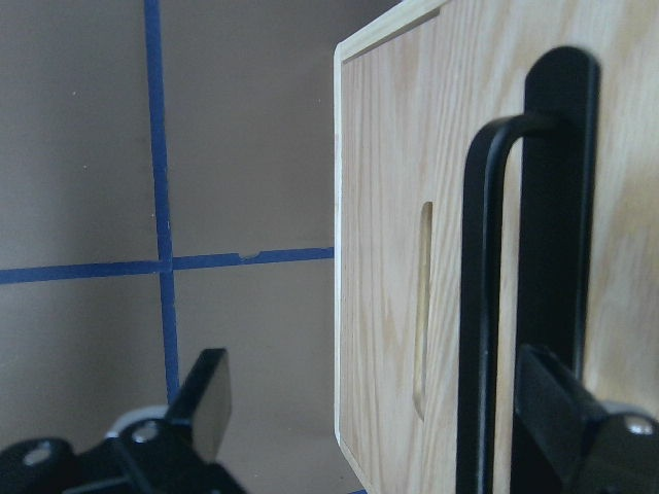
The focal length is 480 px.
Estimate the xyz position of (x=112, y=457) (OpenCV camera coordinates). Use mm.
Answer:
(-44, 41, 94)

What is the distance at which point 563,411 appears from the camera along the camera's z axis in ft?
0.379

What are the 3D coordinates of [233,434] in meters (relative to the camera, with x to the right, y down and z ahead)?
(-0.087, 0.158, 0.400)

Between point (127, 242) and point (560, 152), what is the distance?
293mm

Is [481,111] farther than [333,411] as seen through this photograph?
No

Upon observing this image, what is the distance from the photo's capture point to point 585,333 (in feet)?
0.527

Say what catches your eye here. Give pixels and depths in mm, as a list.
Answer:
- bar [478,310]: 151 mm

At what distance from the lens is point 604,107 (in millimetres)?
150

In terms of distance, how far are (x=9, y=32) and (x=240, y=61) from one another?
0.144 m

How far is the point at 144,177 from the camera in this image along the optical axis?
0.342 m

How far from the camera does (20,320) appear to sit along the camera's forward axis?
1.091 feet

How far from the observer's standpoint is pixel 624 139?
0.477 ft

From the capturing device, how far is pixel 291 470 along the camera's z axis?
42.4cm

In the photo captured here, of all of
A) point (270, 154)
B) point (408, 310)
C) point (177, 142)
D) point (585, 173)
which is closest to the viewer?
point (585, 173)

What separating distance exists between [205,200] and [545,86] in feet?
0.844

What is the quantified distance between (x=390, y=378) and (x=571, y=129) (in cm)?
20.1

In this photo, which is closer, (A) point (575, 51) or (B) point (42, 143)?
(A) point (575, 51)

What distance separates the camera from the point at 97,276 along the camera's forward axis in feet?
1.126
